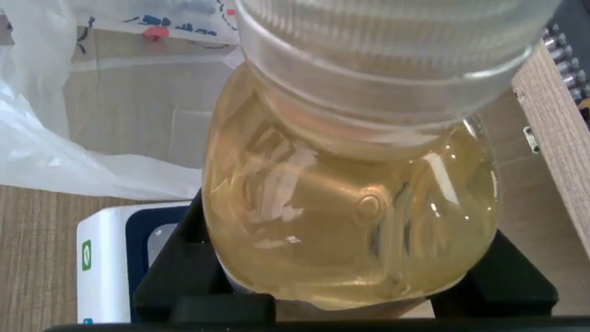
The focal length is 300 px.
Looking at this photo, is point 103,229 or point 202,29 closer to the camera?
point 103,229

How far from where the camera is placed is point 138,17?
0.851 ft

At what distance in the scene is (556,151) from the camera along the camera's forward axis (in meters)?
0.192

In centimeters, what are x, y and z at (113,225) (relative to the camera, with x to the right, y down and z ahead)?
(-12.1, 4.2, 20.1)

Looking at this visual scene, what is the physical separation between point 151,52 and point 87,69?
0.203 feet

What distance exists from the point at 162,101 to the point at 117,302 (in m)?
0.179

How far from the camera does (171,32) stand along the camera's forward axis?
0.289 metres

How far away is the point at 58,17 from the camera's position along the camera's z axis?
17.0 cm

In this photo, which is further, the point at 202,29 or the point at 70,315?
the point at 202,29

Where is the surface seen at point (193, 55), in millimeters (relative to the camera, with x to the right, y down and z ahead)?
(-106, -117, 319)

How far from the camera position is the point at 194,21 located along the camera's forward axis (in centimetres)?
29.5

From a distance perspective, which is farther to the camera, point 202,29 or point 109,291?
point 202,29

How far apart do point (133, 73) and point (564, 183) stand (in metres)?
0.349

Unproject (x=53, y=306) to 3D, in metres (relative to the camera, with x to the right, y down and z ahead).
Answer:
(-0.161, 0.098, 0.199)

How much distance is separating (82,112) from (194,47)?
0.446 feet

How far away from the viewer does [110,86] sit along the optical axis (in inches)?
10.22

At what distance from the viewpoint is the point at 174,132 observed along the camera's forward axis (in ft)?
0.942

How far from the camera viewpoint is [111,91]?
10.21 inches

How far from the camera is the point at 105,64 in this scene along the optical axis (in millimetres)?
261

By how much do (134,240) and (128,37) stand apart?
194 mm

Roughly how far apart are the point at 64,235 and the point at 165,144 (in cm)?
10.7
